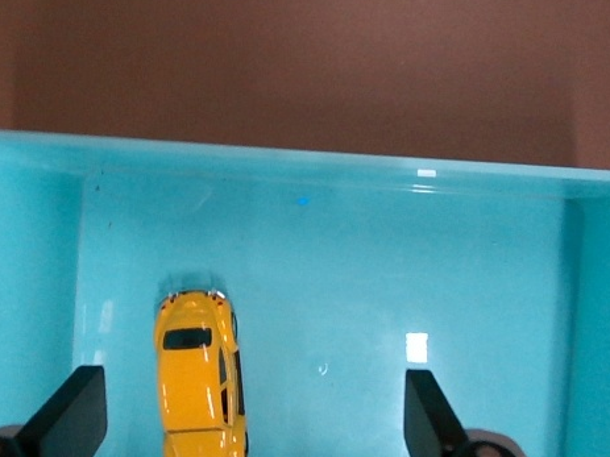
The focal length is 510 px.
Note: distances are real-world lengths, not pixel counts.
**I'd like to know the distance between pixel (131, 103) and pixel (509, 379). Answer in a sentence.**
I get 11.0 inches.

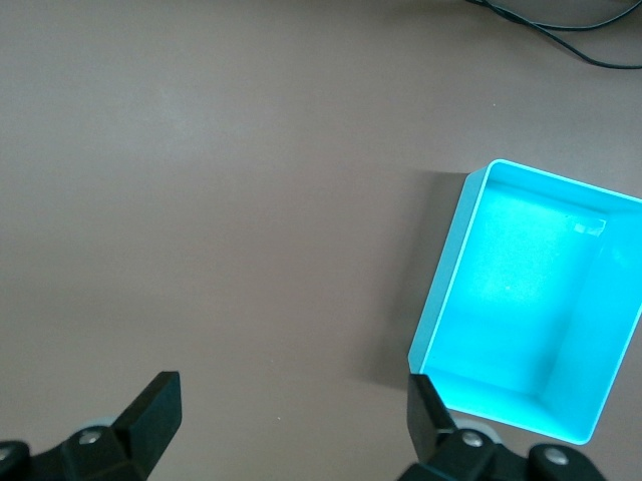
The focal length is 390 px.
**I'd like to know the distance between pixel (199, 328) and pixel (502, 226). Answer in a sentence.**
I get 19.0 inches.

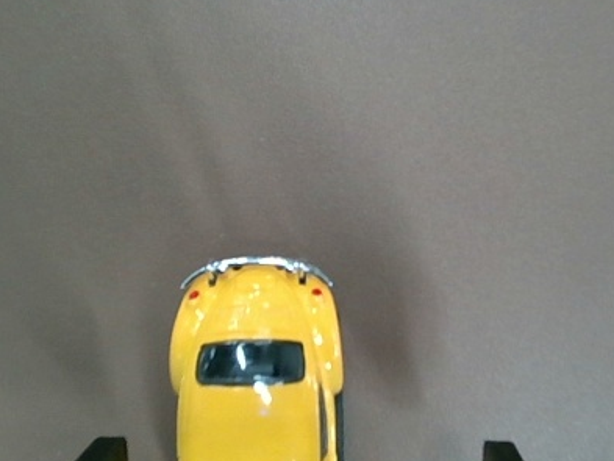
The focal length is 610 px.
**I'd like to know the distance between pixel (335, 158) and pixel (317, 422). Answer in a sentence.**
I get 2.9 inches.

